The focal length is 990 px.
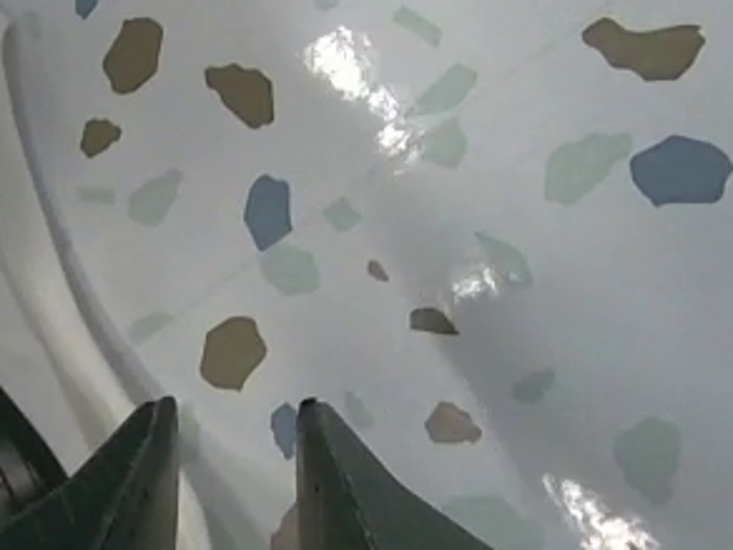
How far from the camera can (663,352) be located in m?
0.178

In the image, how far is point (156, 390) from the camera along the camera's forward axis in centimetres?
22.6

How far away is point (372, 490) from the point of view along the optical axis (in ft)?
0.356

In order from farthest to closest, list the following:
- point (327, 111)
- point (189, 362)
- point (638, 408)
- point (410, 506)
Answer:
1. point (189, 362)
2. point (327, 111)
3. point (638, 408)
4. point (410, 506)

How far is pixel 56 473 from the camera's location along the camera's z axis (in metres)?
0.216

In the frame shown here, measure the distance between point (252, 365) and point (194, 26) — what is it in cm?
7.5

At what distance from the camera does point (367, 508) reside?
102 millimetres

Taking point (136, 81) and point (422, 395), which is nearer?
point (422, 395)

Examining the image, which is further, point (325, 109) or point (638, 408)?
point (325, 109)

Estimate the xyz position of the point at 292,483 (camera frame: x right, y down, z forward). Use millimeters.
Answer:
(-16, 45, 213)

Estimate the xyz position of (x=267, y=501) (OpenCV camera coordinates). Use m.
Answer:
(-0.022, 0.050, 0.216)

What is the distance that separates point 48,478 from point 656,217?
13.7 centimetres

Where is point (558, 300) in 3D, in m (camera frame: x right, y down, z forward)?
(0.034, 0.005, 0.185)

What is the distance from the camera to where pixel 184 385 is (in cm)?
22.3

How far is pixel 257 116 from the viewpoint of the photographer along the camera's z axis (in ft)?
0.684

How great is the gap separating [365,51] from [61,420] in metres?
0.109

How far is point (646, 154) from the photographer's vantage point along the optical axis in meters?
0.177

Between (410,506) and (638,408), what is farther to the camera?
(638,408)

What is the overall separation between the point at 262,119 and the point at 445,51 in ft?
0.137

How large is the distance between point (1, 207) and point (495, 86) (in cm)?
12.3

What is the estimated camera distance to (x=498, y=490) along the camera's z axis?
0.193m

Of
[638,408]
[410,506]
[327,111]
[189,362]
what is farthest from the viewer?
[189,362]
